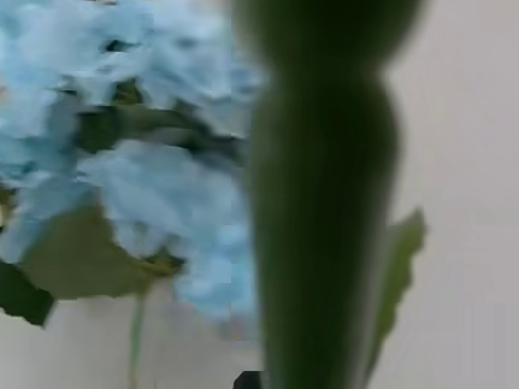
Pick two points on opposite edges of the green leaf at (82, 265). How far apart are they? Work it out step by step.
Actual size ≈ 7.7 cm
Endpoints: (48, 224), (107, 295)
Size in pixels = √((107 - 48)² + (295 - 224)²) = 92 px
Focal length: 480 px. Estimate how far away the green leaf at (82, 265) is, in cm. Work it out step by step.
Distance = focal length × actual size / size in pixels = 480 × 7.7 / 92 = 40.2 cm
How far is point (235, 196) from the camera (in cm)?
29.5
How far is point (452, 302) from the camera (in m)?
0.267
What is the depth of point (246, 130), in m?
0.281
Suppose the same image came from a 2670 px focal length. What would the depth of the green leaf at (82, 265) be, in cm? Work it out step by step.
Distance = focal length × actual size / size in pixels = 2670 × 7.7 / 92 = 223.5 cm
